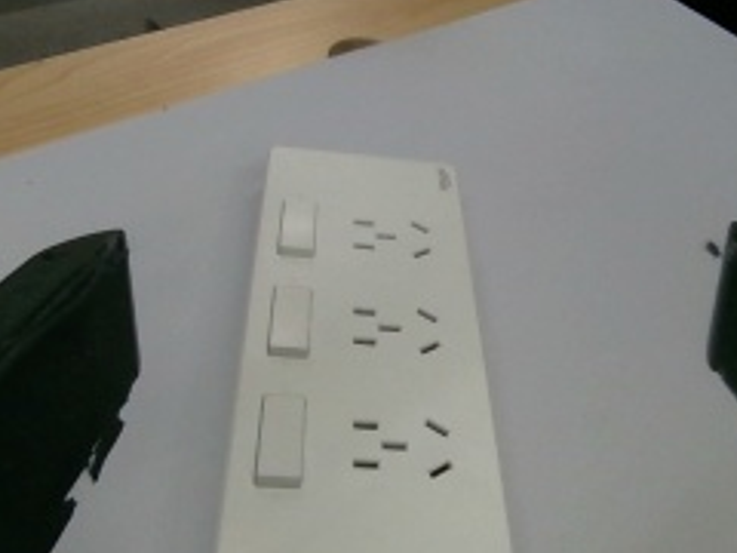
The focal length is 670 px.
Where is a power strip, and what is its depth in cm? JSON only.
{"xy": [363, 502], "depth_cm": 19.6}
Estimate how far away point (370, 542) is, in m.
0.188
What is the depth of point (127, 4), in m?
1.554
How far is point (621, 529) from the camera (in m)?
0.225
